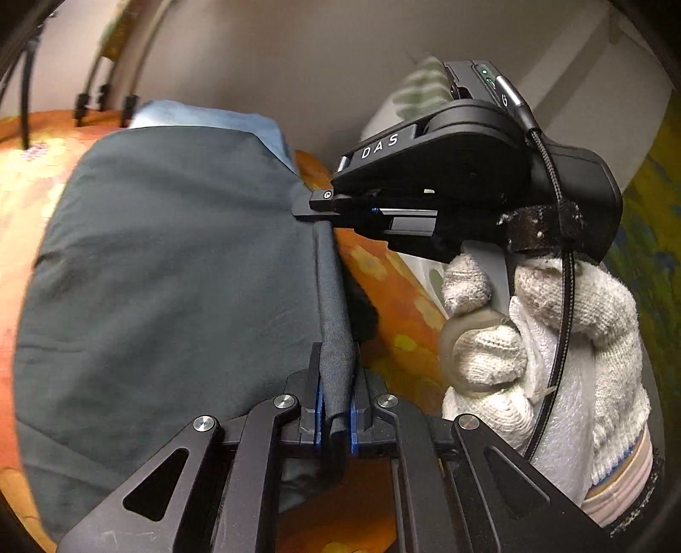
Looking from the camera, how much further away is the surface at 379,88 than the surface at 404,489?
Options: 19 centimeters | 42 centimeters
42 centimeters
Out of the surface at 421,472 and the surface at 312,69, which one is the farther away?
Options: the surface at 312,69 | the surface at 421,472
the surface at 312,69
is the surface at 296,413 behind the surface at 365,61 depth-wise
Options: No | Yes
No
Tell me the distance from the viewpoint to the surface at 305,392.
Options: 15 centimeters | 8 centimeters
8 centimeters
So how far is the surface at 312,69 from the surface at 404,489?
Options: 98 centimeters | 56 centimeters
56 centimeters
